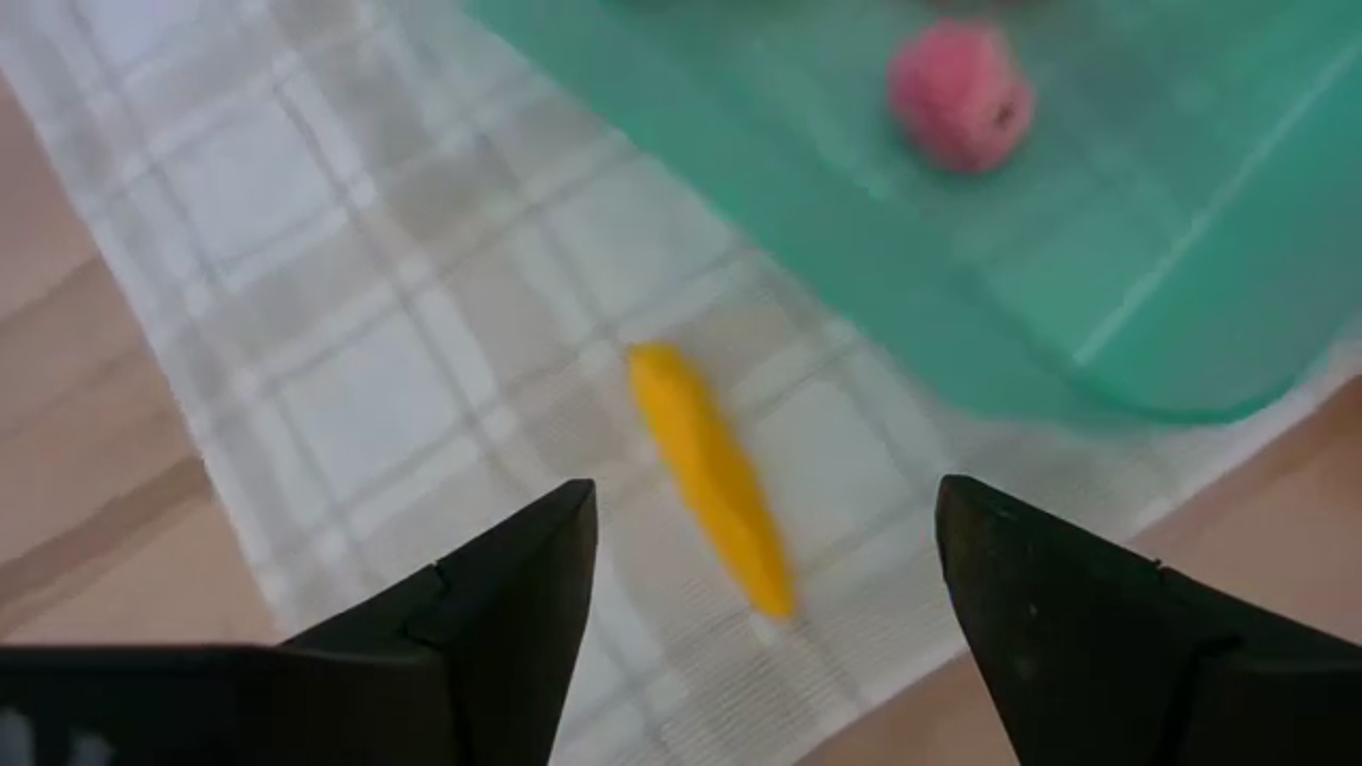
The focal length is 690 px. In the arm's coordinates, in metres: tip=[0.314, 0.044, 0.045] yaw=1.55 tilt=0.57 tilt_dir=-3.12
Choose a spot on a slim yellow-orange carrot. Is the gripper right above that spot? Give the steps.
Slim yellow-orange carrot: at (713, 479)
Going straight down, the gripper lands at: (741, 518)
Gap right in the image ≈ -0.006 m
Gap up in the image ≈ 0.008 m
Image right, in the arm's axes = (cos(yaw), sin(yaw)) = (cos(1.55), sin(1.55)) = (0.021, 1.000)
Image up, in the arm's axes = (-sin(yaw), cos(yaw)) = (-1.000, 0.021)
Move = gap right · image right + gap up · image up = -0.006 · (0.021, 1.000) + 0.008 · (-1.000, 0.021) = (-0.008, -0.006) m
Goal = tip + move = (0.314, 0.044) + (-0.008, -0.006) = (0.306, 0.038) m
Length of the move = √((-0.008)² + (-0.006)²) = 0.010 m
Lined up (within 0.02 m)? 0.010 < 0.02, so yes
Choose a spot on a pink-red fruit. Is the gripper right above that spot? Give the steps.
Pink-red fruit: at (960, 96)
Going straight down, the gripper lands at: (741, 518)
Gap right in the image ≈ 0.047 m
Gap up in the image ≈ 0.087 m
Image right, in the arm's axes = (cos(yaw), sin(yaw)) = (cos(1.55), sin(1.55)) = (0.021, 1.000)
Image up, in the arm's axes = (-sin(yaw), cos(yaw)) = (-1.000, 0.021)
Move = gap right · image right + gap up · image up = 0.047 · (0.021, 1.000) + 0.087 · (-1.000, 0.021) = (-0.086, 0.049) m
Goal = tip + move = (0.314, 0.044) + (-0.086, 0.049) = (0.228, 0.093) m
Length of the move = √((-0.086)² + 0.049²) = 0.099 m
Lined up (within 0.02 m)? 0.099 ≥ 0.02, so no
